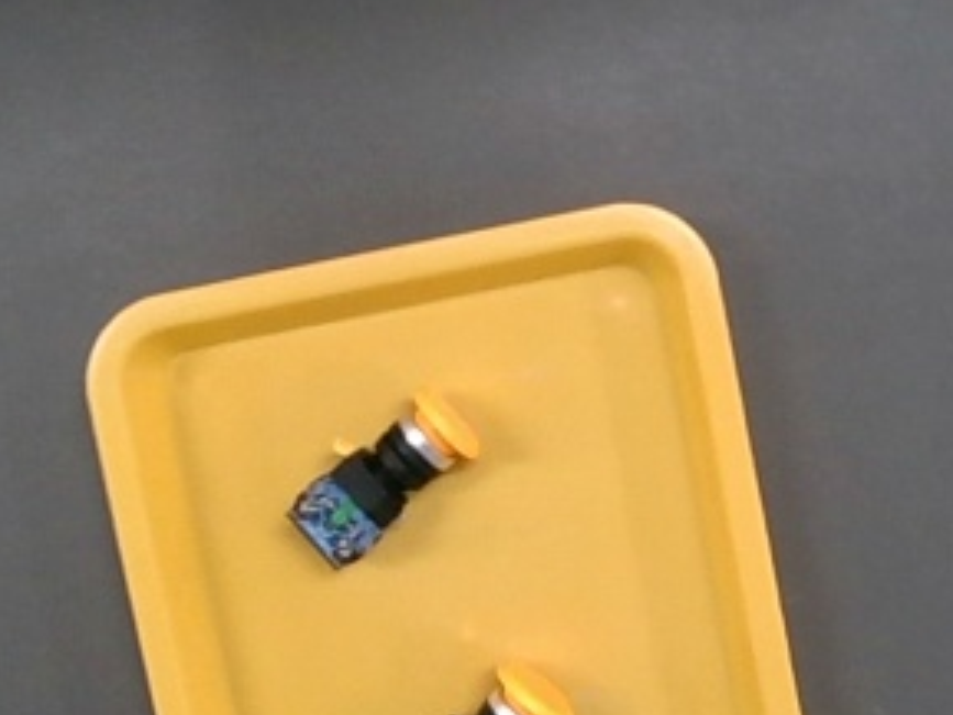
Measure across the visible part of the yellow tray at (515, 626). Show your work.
Physical span ~ 26.5 cm
Opposite edges: (153, 699), (770, 576)
Apparent span = sqrt((770 - 153)**2 + (699 - 576)**2) = 629 px
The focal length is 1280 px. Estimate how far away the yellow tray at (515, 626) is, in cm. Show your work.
Depth = focal length * physical span / apparent span = 1280 * 26.5 / 629 = 53.9 cm
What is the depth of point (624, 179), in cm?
55.5
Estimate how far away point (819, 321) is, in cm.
55.6
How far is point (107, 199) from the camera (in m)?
0.558
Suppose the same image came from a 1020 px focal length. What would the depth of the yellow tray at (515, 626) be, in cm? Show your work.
Depth = focal length * physical span / apparent span = 1020 * 26.5 / 629 = 43.0 cm
